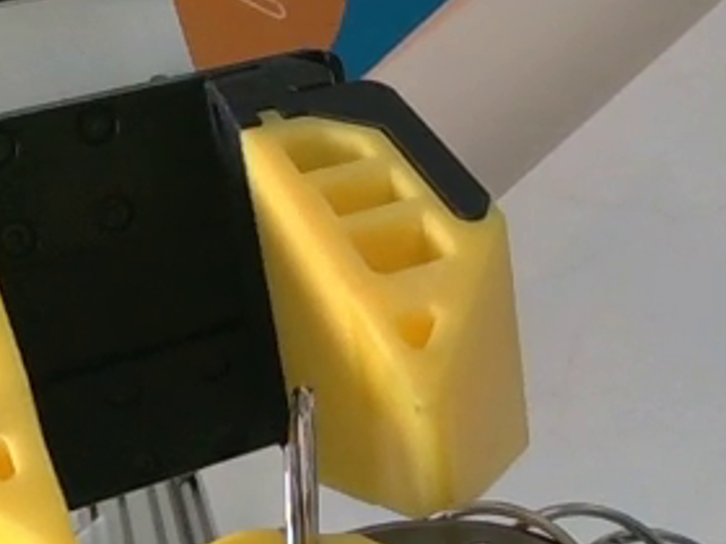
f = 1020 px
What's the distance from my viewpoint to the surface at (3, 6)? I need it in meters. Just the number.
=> 0.150
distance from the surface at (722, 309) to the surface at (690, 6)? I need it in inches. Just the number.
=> 14.8
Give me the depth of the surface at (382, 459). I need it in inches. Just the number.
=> 4.8
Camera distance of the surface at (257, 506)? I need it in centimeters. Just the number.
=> 73.5
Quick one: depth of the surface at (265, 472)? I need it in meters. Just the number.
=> 0.760
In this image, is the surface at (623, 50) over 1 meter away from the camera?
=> No.
